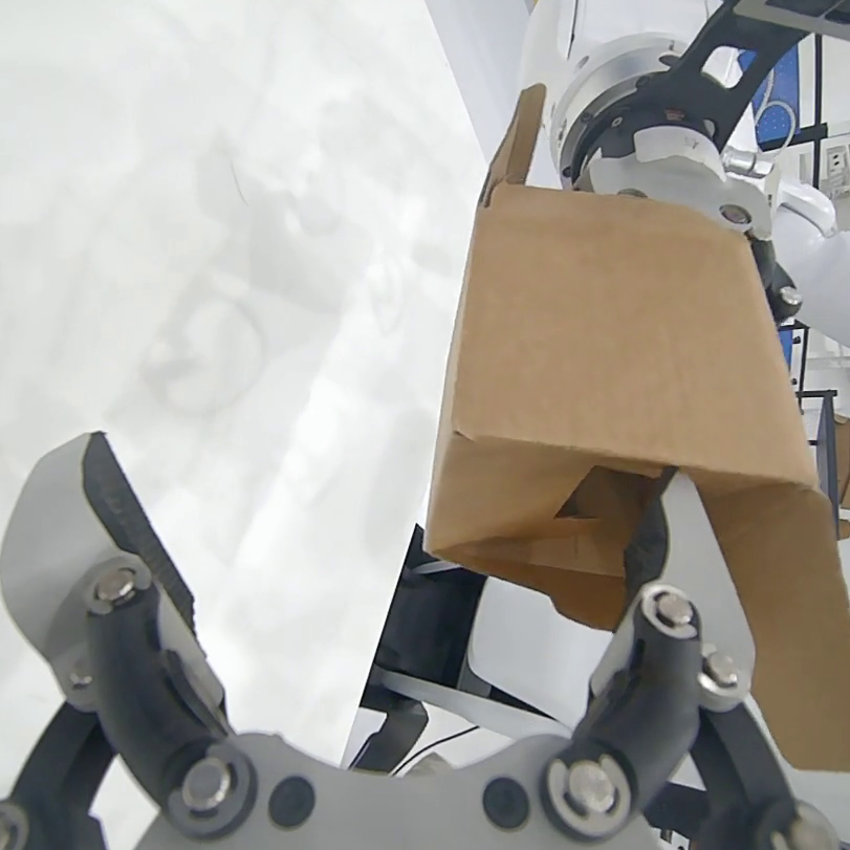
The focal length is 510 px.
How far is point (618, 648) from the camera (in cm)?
8.7
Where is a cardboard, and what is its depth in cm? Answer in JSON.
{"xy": [615, 349], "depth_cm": 11.7}
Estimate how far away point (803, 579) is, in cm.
11.0
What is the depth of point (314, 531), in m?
0.365
